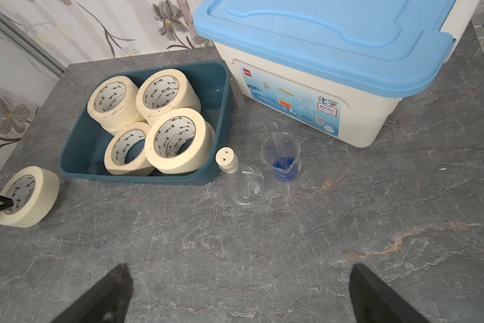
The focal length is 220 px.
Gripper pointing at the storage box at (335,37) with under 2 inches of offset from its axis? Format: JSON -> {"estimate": false}
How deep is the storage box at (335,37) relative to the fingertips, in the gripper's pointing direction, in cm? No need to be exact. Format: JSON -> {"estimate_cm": 22}
